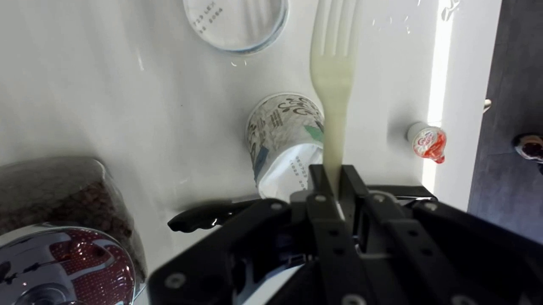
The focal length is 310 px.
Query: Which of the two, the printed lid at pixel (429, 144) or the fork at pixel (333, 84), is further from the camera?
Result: The printed lid is further.
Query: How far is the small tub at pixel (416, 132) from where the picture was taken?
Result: I'd say 321 mm.
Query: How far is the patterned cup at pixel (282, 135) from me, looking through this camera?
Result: That's 245 mm.
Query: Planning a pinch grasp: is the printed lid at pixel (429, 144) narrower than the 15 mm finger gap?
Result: no
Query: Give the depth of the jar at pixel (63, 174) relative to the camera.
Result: Looks like 268 mm.
